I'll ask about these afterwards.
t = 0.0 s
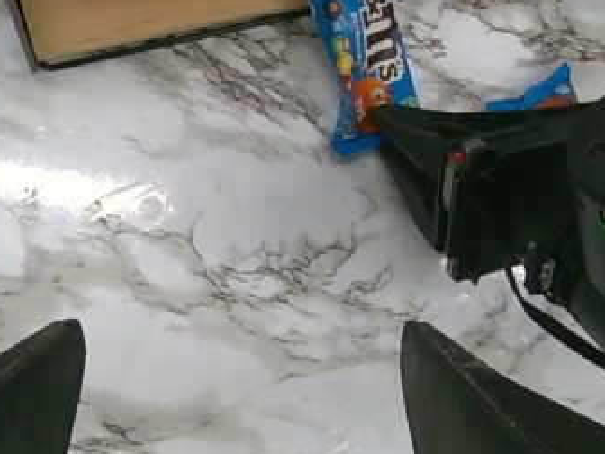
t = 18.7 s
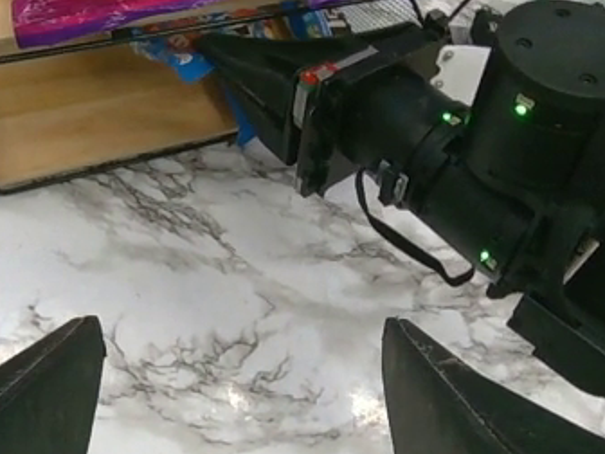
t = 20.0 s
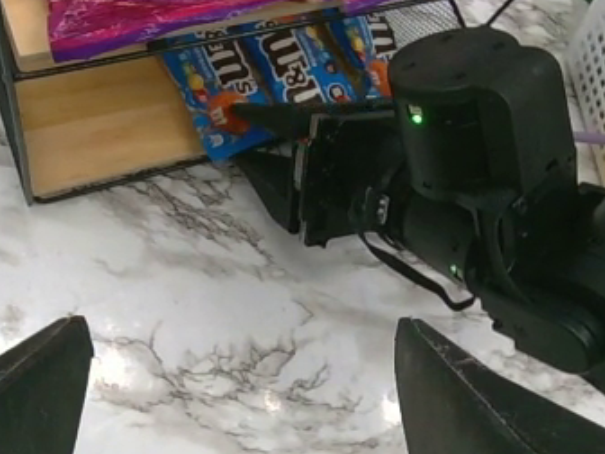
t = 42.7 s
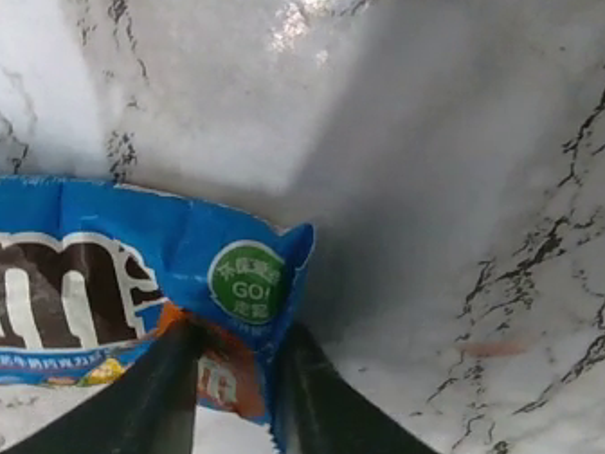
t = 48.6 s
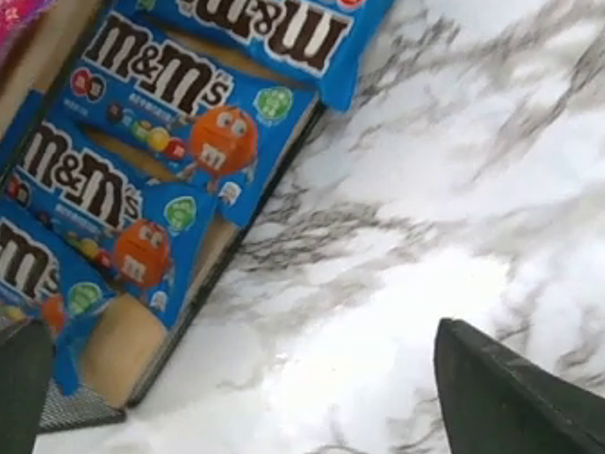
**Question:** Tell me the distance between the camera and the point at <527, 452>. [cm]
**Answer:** Approx. 9.9 cm

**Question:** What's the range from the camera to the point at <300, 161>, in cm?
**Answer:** Approx. 33.6 cm

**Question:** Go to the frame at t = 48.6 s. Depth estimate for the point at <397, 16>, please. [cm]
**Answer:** Approx. 33.0 cm

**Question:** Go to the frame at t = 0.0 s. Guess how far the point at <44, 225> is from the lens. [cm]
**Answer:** Approx. 37.0 cm

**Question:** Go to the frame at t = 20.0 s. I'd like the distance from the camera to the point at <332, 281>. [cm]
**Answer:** Approx. 49.5 cm

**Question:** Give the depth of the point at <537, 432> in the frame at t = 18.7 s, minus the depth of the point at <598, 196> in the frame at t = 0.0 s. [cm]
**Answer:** -13.0 cm

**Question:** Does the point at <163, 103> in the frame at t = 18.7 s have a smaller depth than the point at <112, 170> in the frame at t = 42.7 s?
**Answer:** No

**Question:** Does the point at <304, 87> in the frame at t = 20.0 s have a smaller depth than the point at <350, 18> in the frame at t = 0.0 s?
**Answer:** No

